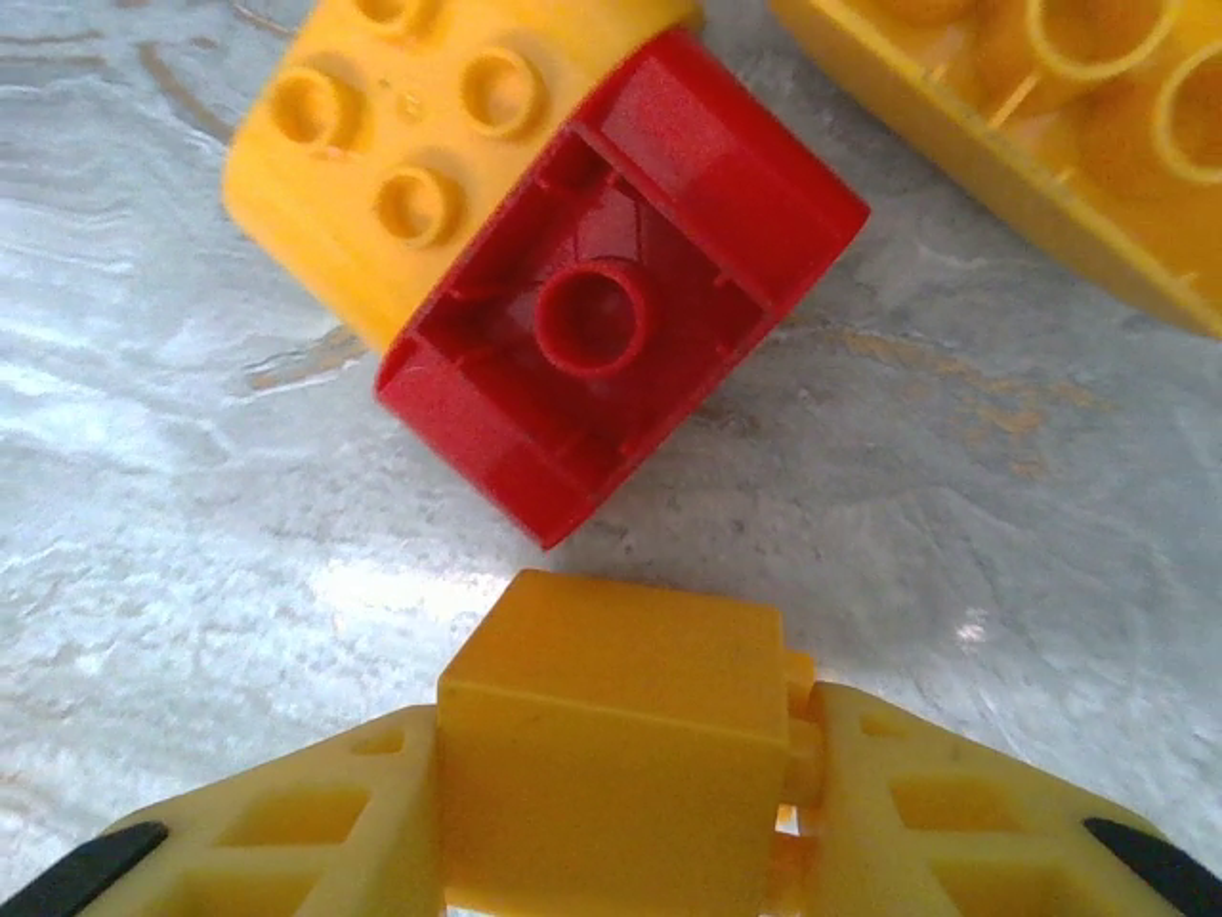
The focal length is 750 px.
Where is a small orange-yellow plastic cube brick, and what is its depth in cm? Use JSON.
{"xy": [611, 698], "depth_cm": 7.9}
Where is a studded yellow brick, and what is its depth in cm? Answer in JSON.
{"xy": [401, 146], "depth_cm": 8.7}
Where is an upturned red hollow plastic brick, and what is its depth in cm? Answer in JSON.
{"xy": [621, 325], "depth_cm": 9.0}
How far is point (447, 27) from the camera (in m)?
0.083
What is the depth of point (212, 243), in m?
0.114
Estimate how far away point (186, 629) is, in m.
0.134
